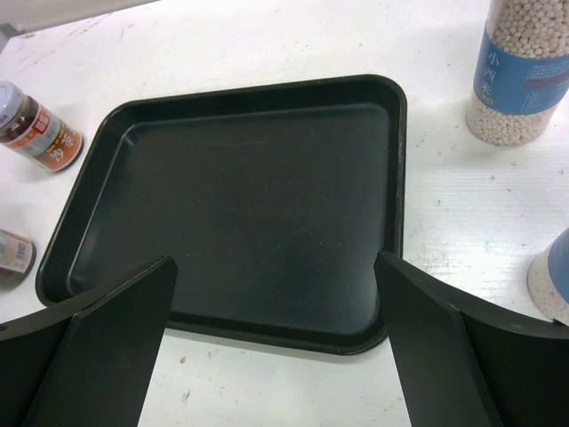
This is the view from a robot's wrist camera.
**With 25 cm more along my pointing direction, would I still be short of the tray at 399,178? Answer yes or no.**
No

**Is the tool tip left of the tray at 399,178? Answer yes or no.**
Yes

